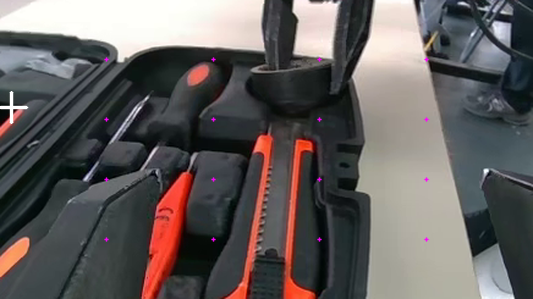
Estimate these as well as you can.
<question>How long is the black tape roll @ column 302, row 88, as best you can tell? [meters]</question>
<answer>0.048</answer>
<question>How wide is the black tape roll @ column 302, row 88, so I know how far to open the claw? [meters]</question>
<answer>0.026</answer>
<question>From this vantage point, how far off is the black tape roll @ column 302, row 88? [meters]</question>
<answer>0.263</answer>
